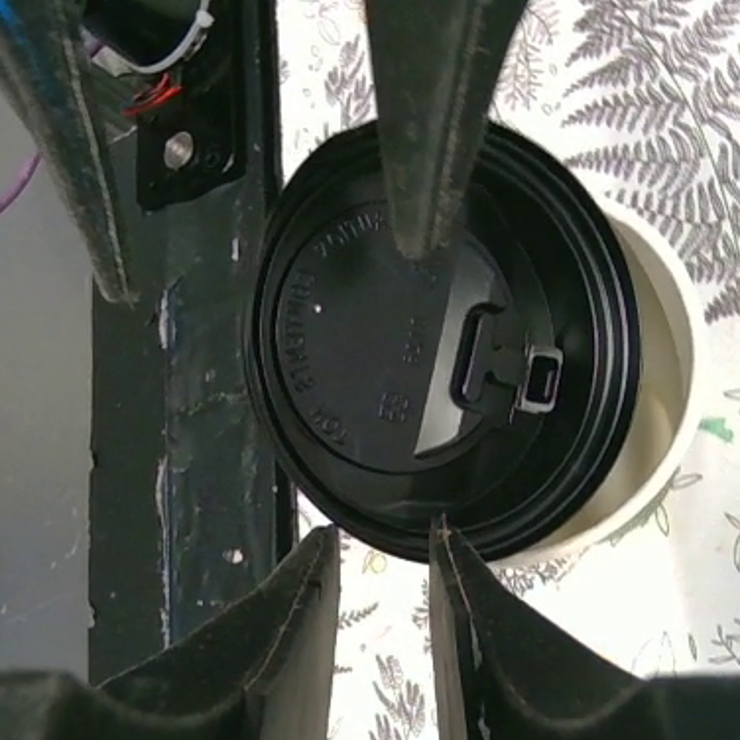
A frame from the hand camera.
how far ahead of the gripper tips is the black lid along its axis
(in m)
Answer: 0.032 meters
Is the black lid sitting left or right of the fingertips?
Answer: right
